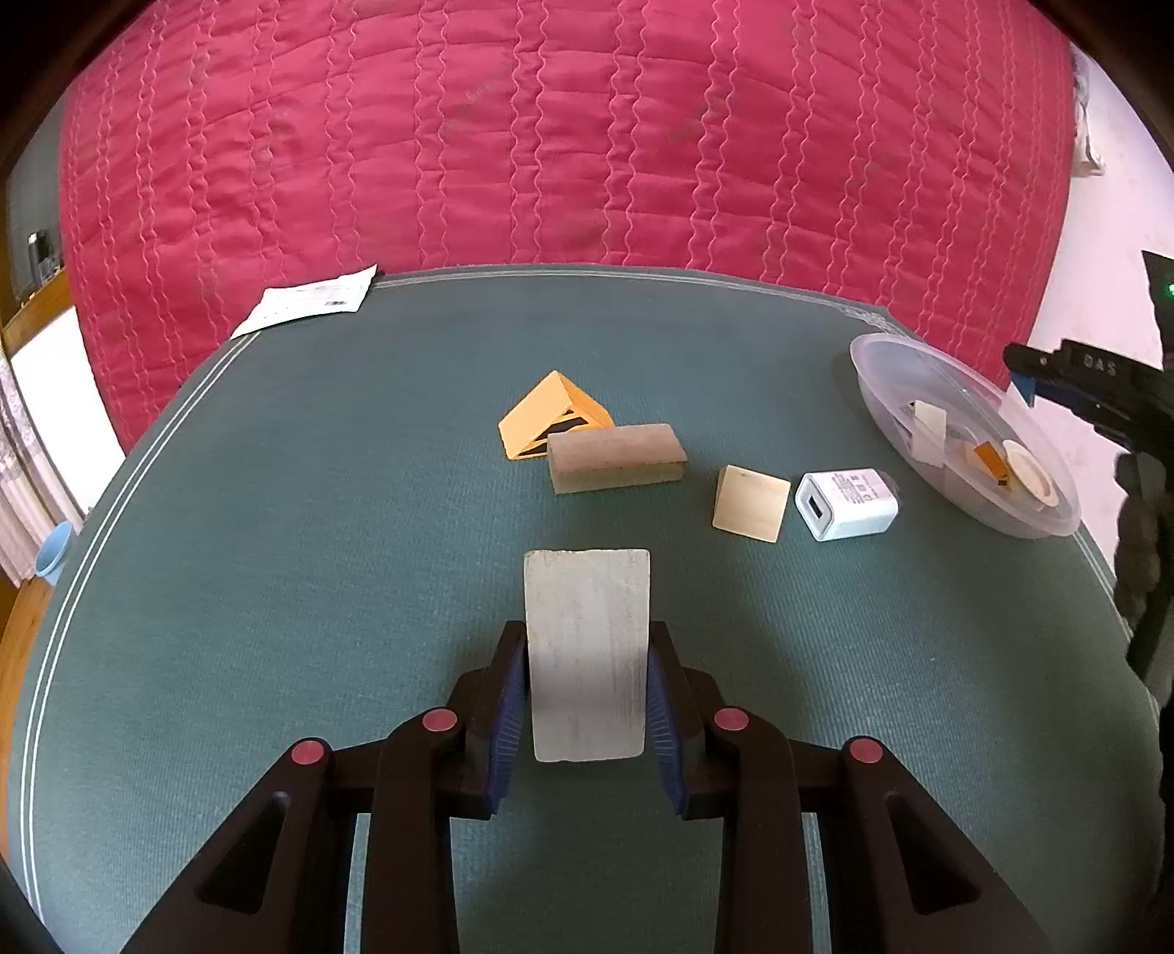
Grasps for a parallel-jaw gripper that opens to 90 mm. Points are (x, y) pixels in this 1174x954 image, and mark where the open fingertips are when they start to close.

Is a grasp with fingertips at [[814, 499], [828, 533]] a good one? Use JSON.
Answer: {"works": false, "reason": "too_narrow"}

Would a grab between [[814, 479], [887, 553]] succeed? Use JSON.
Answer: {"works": true}

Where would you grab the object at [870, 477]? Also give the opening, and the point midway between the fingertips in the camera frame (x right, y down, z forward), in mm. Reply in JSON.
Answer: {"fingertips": [[817, 467], [880, 569]], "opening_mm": 67, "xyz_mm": [123, 0, 191]}

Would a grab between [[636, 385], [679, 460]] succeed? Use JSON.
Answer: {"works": false, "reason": "finger_hits_object"}

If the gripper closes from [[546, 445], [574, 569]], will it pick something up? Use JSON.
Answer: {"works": false, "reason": "finger_hits_object"}

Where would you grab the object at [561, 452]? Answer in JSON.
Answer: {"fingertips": [[517, 484], [709, 464]]}

